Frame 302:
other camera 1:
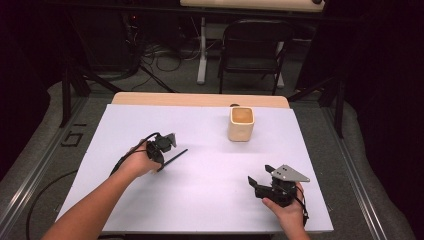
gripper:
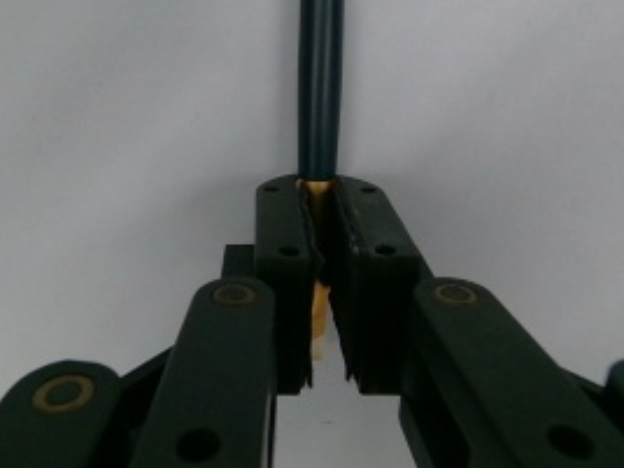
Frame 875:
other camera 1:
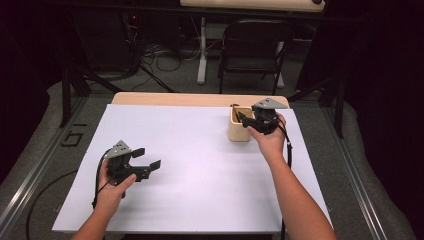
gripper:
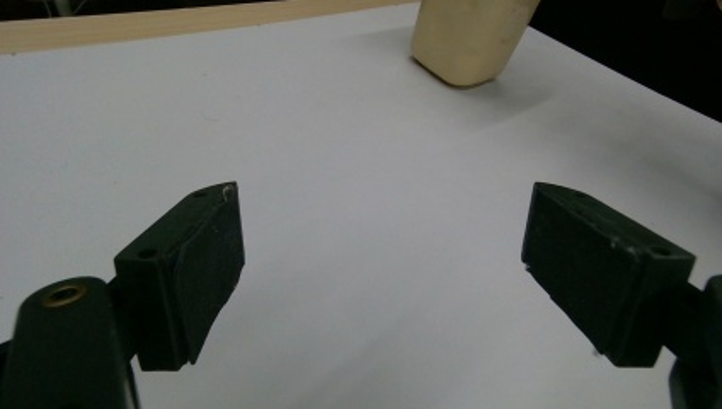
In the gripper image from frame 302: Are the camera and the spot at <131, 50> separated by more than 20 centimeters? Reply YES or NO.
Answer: NO.
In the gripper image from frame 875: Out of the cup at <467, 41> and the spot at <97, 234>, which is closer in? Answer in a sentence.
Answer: That would be the spot at <97, 234>.
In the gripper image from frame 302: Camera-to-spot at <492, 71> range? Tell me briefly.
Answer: Approximately 10.2 centimeters.
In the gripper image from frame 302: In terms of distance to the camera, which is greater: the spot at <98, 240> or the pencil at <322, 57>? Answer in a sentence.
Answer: The spot at <98, 240> is further away.
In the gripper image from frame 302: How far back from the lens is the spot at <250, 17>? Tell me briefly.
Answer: 9.5 centimeters from the camera.
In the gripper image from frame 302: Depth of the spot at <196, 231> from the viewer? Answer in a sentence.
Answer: Its depth is about 11.0 centimeters.
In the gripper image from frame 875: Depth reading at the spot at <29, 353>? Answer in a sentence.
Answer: I'd estimate 5.3 centimeters.
